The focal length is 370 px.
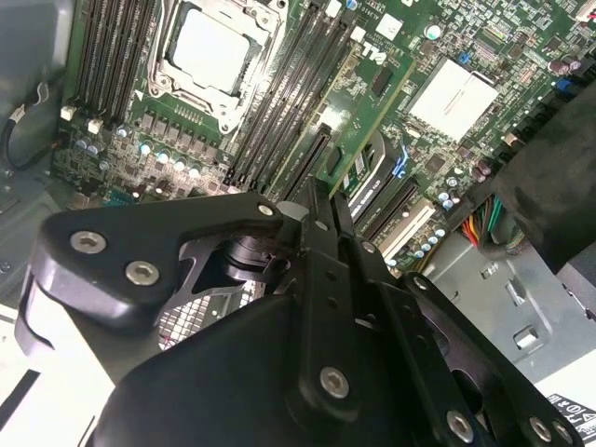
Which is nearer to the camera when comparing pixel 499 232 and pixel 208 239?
pixel 208 239

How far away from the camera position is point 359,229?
325 mm

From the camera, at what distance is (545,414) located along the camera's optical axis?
0.09 metres

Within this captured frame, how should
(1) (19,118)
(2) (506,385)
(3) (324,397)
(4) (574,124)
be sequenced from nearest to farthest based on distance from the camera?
(3) (324,397) → (2) (506,385) → (4) (574,124) → (1) (19,118)

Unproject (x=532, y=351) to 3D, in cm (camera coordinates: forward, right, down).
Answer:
(20.9, 13.5, 7.5)

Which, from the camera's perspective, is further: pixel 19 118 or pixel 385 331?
pixel 19 118

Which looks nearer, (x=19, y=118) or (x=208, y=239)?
(x=208, y=239)

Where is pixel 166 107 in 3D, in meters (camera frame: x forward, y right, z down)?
(0.275, -0.098, -0.085)

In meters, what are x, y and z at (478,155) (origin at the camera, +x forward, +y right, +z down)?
(0.279, 0.138, -0.049)

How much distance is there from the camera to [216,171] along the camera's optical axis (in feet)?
0.99

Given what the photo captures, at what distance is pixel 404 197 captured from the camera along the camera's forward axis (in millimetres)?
295

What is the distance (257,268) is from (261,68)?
180 mm

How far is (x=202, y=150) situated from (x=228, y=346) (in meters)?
0.24

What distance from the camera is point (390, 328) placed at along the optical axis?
9.0 centimetres

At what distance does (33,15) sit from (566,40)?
12.87 inches

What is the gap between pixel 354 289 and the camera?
4.56 inches

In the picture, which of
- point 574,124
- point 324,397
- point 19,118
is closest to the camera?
point 324,397

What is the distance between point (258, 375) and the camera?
68mm

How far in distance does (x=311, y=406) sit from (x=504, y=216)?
254 millimetres

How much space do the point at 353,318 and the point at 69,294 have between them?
0.06 m

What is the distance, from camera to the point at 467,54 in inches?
9.40

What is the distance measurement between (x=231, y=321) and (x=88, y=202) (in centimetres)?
27.9

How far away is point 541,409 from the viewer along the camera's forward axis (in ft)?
0.29
